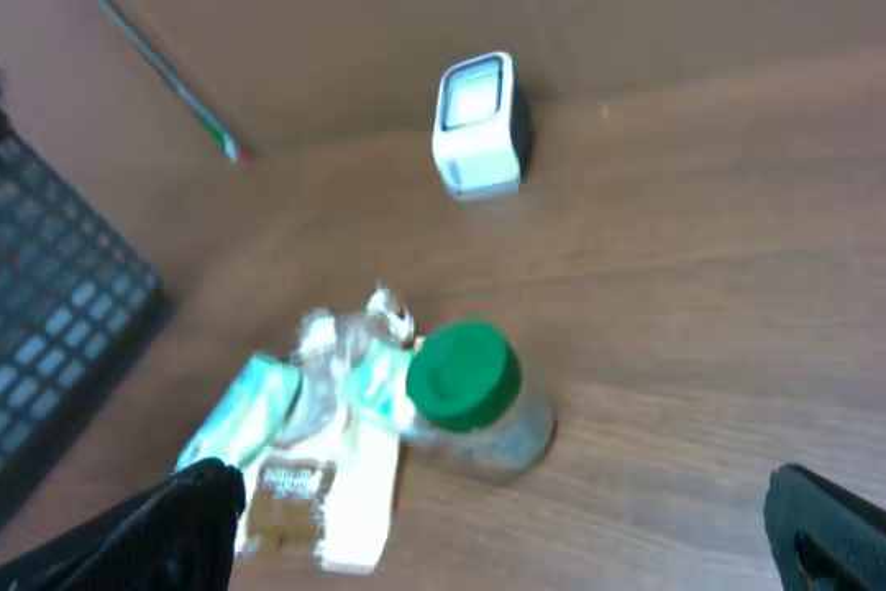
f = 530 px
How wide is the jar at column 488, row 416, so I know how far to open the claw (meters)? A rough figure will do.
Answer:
Maybe 0.06 meters.
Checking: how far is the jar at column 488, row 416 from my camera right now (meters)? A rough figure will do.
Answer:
Looks like 0.29 meters.
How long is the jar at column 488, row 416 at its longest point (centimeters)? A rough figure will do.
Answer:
Approximately 10 centimeters.
